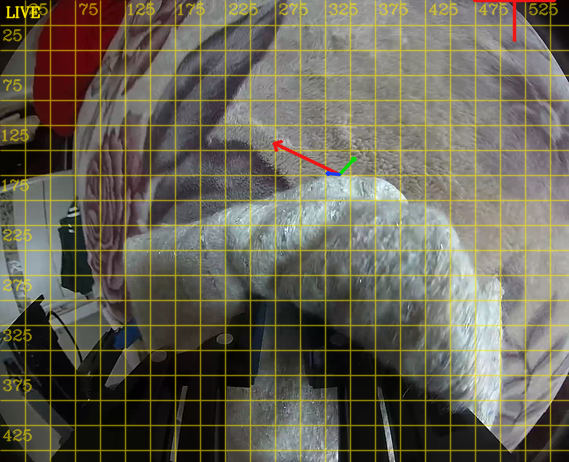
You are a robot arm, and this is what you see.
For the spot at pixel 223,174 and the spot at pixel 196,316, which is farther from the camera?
the spot at pixel 223,174
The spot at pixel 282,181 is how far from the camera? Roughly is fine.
148 mm
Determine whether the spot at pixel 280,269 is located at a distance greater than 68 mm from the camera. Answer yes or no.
yes
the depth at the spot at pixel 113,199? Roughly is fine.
308 mm
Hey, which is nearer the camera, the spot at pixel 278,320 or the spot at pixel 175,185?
the spot at pixel 278,320
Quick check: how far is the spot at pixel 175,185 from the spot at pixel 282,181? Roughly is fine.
125 mm
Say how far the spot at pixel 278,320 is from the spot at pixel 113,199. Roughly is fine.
381 mm
